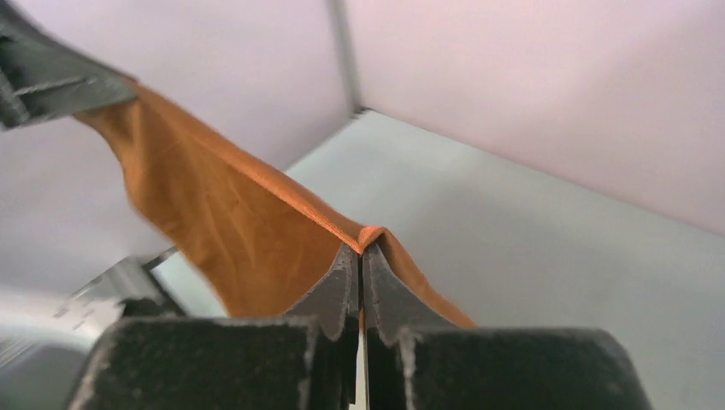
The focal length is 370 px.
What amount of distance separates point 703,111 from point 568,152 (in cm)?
21.8

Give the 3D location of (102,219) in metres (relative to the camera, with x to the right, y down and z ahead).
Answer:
(-0.544, 0.030, 0.753)

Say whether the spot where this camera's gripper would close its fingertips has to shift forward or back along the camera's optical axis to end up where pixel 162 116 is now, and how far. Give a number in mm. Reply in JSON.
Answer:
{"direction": "forward", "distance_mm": 155}

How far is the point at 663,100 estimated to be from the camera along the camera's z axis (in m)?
0.584

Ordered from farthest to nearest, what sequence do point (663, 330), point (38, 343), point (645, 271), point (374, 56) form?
point (374, 56) > point (38, 343) > point (645, 271) > point (663, 330)

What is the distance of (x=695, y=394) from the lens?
1.587 feet

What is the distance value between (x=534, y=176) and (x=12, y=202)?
1003 mm

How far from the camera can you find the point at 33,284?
2.334 feet

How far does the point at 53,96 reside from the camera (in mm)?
296

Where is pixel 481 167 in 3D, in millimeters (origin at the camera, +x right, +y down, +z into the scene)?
(268, -87, 852)

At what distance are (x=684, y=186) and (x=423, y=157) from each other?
0.504 m

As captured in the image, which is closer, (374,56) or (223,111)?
(223,111)

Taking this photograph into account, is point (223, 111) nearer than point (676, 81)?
No

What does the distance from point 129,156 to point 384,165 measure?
64.6 centimetres

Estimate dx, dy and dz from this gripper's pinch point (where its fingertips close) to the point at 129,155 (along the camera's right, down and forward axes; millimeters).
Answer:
(-206, -60, 172)

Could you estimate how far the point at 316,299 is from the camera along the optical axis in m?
0.088

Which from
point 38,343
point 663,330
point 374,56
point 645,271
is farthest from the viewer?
point 374,56

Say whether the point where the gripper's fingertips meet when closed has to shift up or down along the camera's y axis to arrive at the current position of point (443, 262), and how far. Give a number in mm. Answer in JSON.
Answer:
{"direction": "down", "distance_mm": 90}

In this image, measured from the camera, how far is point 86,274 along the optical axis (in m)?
0.776

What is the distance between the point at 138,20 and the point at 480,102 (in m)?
0.700

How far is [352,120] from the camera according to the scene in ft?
3.777

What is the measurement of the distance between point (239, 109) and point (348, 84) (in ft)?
1.133

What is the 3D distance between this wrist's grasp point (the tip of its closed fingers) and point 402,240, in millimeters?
599

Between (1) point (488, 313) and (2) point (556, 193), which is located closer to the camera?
(1) point (488, 313)

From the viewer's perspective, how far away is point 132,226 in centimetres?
80.6

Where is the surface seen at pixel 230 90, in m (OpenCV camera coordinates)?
(-0.310, -0.262, 0.841)

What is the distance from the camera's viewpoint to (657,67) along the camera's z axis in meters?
0.565
